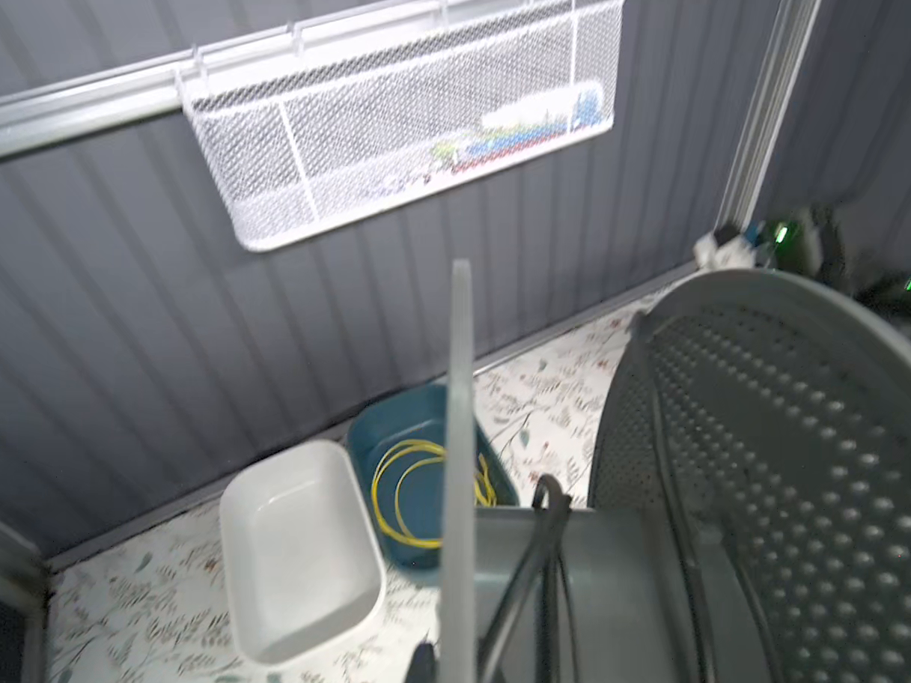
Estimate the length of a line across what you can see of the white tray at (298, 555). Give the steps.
True size ≈ 22.2 cm
Opposite edges: (264, 460), (324, 644)
Size in pixels = √((324 − 264)² + (644 − 460)²) = 194 px
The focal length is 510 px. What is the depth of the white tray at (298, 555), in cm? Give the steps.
Depth = focal length × true size ÷ size in pixels = 510 × 22.2 ÷ 194 = 58.4 cm
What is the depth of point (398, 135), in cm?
42.9
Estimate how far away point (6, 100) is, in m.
0.395
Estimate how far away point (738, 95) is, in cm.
75.1
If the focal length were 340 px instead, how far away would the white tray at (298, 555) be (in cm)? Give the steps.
Depth = focal length × true size ÷ size in pixels = 340 × 22.2 ÷ 194 = 38.9 cm
